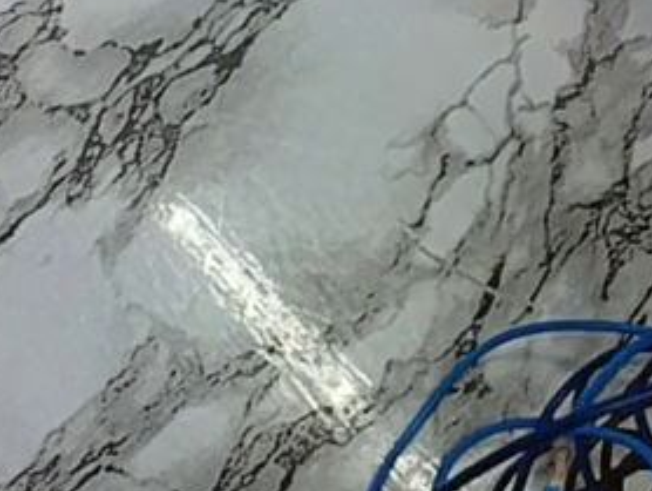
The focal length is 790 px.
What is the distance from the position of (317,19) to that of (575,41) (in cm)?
5.7

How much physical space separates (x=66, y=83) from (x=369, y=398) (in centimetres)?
9.0

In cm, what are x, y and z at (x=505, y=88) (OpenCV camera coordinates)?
(3.7, -3.3, 16.1)

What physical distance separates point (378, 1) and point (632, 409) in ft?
0.327

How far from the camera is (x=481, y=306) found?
5.82 inches

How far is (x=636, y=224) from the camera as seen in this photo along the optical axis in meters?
0.152

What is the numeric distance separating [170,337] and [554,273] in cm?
7.5

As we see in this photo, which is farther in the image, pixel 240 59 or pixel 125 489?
pixel 240 59

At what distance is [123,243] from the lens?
0.152m

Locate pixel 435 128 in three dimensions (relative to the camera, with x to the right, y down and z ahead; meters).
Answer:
(0.022, -0.024, 0.158)

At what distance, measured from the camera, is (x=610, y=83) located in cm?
16.1

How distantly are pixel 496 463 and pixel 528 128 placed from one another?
0.068 m

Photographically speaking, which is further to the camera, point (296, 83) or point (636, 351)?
point (296, 83)

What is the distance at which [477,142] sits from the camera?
157mm

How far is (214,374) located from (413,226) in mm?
47

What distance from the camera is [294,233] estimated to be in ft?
0.500

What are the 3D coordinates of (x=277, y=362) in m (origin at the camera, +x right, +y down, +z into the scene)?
(-0.009, 0.022, 0.145)

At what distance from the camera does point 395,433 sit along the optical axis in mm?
142

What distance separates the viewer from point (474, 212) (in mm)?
153

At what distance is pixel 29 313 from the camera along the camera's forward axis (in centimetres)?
14.8
